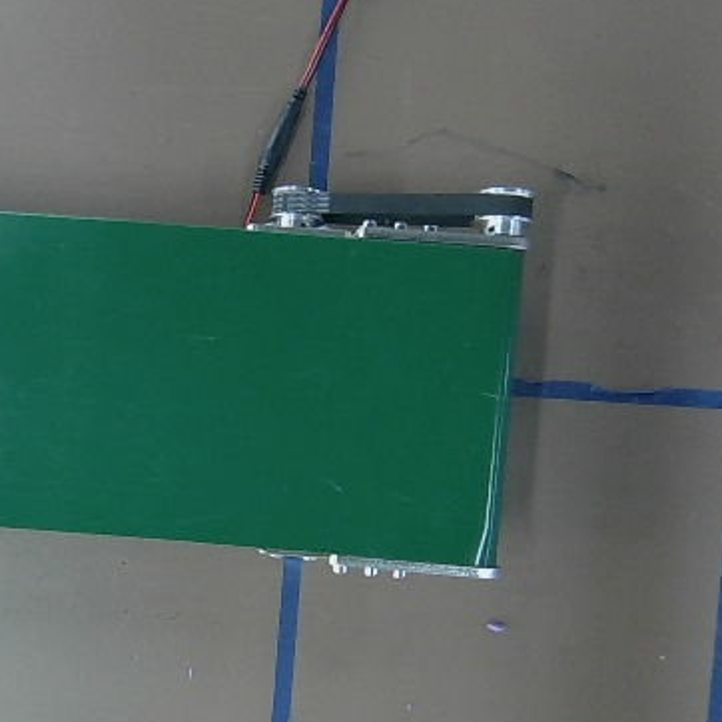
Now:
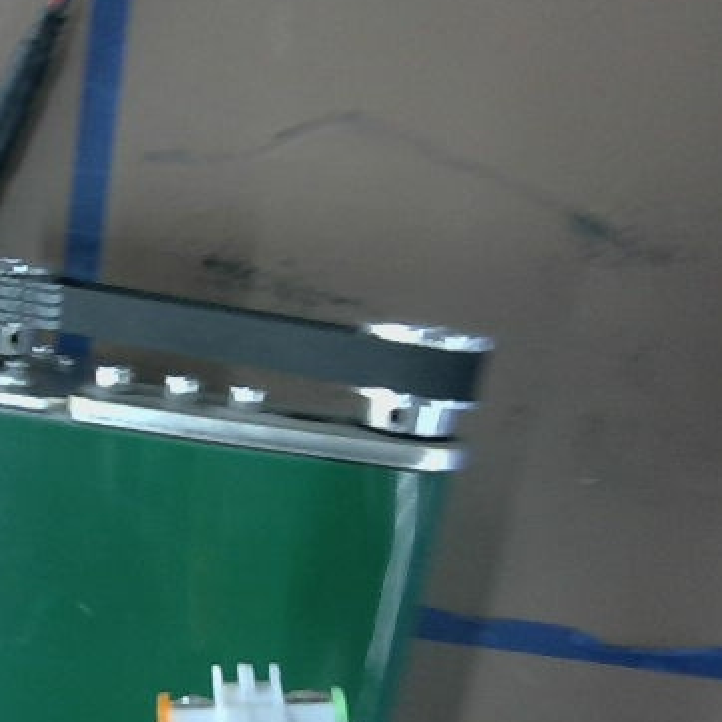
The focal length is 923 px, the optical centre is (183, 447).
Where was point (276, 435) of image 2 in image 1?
[448, 238]
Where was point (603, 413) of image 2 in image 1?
[585, 265]
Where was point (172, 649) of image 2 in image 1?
[409, 342]
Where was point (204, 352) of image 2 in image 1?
[404, 211]
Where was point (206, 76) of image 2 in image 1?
[373, 116]
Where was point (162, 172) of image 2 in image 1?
[354, 162]
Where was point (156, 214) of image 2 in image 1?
[352, 182]
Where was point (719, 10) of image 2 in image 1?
[610, 70]
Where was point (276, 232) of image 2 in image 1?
[412, 187]
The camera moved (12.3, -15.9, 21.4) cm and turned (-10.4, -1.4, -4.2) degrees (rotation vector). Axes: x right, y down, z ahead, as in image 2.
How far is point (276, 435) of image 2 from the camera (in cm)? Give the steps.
Same point in image 1: (448, 238)
Lens distortion: small
Corrected for the turn = (448, 238) rotated by (10.4, 1.4, 4.2) degrees = (511, 73)
Disparity in y = 73 - 435 = -362 px
Pixels from centre = 73 - 447 = -374 px
Depth = (focal length * move down - pixels from centre * move ahead) / disparity = (923 * (-15.9) - (-374) * 21.4) / (-362) = (-14675.7 - (-8003.6)) / (-362) = -6672.1 / (-362) = 18.4 cm
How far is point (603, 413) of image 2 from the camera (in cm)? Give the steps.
Same point in image 1: (585, 265)
Lens distortion: small
Corrected for the turn = (585, 265) rotated by (10.4, 1.4, 4.2) degrees = (653, 113)
Disparity in y = 113 - 413 = -300 px
Pixels from centre = 113 - 447 = -334 px
Depth = (focal length * move down - pixels from centre * move ahead) / disparity = (923 * (-15.9) - (-334) * 21.4) / (-300) = (-14675.7 - (-7147.6)) / (-300) = -7528.1 / (-300) = 25.1 cm
